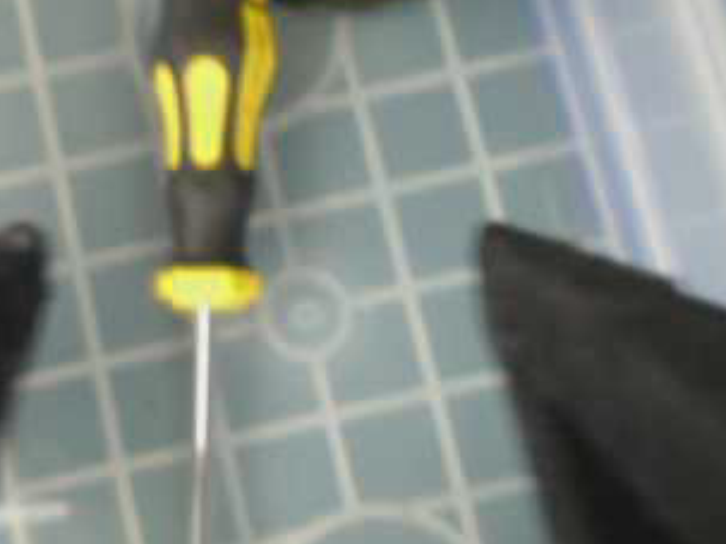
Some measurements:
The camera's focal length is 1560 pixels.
How much is the distance from the screwdriver @ x=209, y=156 to pixel x=27, y=502? 9.5 centimetres
For this image, determine the depth of the screwdriver @ x=209, y=156. 33.6 centimetres
Would pixel x=640, y=283 be farther from the viewpoint than pixel x=298, y=322? no
Checking: how far is pixel x=478, y=152 from my camera right now? 36.9 centimetres
